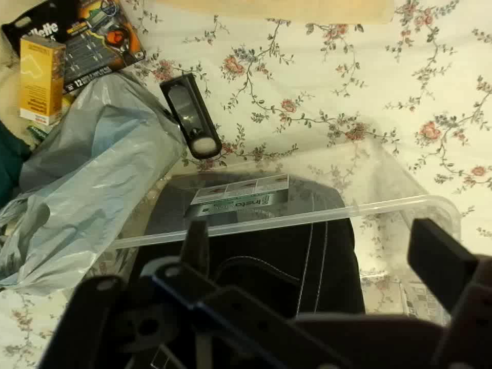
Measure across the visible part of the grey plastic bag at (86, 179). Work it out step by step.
Actual span ≈ 36.1 cm
Opposite edges: (1, 288), (153, 96)
Apparent span = √((153 − 1)² + (288 − 96)²) = 245 px
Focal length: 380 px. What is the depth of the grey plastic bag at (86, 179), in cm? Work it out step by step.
Distance = focal length × actual span ÷ apparent span = 380 × 36.1 ÷ 245 = 56.0 cm
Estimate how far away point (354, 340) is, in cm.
8.8
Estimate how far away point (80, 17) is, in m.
0.579
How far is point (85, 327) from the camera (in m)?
0.090
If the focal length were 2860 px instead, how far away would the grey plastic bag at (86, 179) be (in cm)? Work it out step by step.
Distance = focal length × actual span ÷ apparent span = 2860 × 36.1 ÷ 245 = 421.4 cm
